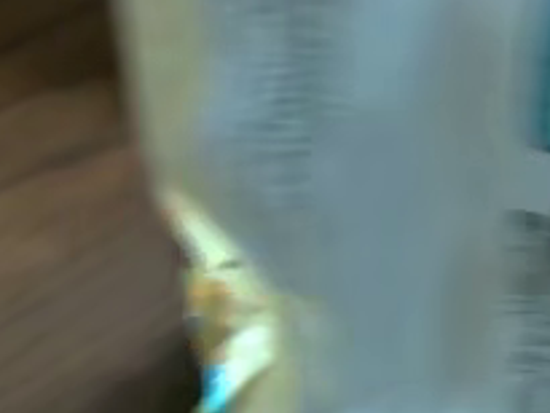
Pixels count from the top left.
What's the straight distance from the spot at x=55, y=215 over to the spot at x=175, y=264, in cm? No need to be exact. Use a full sentence.

In the real scene, the spot at x=55, y=215 and the spot at x=175, y=264 are separated by 3 cm, point to point.

Between the spot at x=336, y=17 and the spot at x=81, y=368, what's the distance, in cm? No need to be exact. Use a full sentence.

The 3D distance between the spot at x=336, y=17 and the spot at x=81, y=368 comes to 11 cm.

Compute the depth of the spot at x=81, y=368 in camera coordinates. Use cm. No need to be exact. Use a full sentence.

The spot at x=81, y=368 has a depth from the camera of 19 cm.

I want to know how far the spot at x=301, y=20 is from the camera. Use cm. No need to be exact. Use a full sentence.

The spot at x=301, y=20 lies at roughly 13 cm from the camera.

Determine whether the spot at x=63, y=266 is located at a distance greater than 10 cm from the camera. Answer yes or no.

Yes

Pick the nearer of the spot at x=175, y=264 and the spot at x=336, y=17. Use a full sentence.

For the spot at x=175, y=264 versus the spot at x=336, y=17, closer to the camera is the spot at x=336, y=17.

